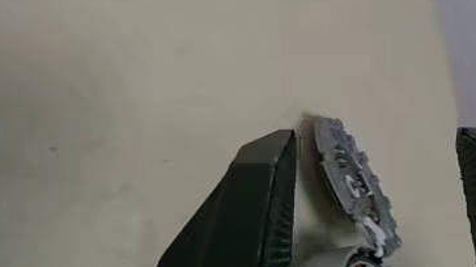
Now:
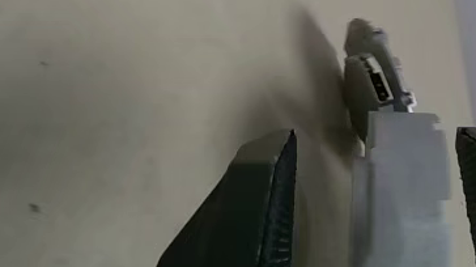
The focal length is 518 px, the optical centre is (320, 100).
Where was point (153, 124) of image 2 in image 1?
[134, 166]
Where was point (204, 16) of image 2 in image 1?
[181, 54]
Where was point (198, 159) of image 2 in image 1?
[181, 194]
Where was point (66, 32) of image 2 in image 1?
[44, 89]
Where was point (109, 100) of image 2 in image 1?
[89, 148]
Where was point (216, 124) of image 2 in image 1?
[198, 159]
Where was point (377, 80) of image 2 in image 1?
moved
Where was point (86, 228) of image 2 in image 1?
out of view
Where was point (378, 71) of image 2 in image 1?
moved
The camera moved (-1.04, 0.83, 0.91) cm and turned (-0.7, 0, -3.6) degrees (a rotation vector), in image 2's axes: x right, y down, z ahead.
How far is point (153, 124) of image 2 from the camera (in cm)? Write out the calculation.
In image 1: (134, 166)
Lens distortion: small
Corrected for the turn = (134, 166) rotated by (0.7, 0, 3.6) degrees = (131, 148)
Disparity in y = 148 - 124 = 24 px
Pixels from centre = 148 - 100 = 48 px
Depth = (focal length × move down - pixels from centre × move ahead) / disparity = (518 × 0.83 - 48 × 0.91) / 24 = (429.94 - 43.68) / 24 = 386.26 / 24 = 16.1 cm
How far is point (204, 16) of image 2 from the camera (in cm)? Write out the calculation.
In image 1: (181, 54)
Lens distortion: small
Corrected for the turn = (181, 54) rotated by (0.7, 0, 3.6) degrees = (184, 39)
Disparity in y = 39 - 16 = 23 px
Pixels from centre = 39 - 100 = -61 px
Depth = (focal length × move down - pixels from centre × move ahead) / disparity = (518 × 0.83 - (-61) × 0.91) / 23 = (429.94 - (-55.51)) / 23 = 485.45 / 23 = 21.1 cm
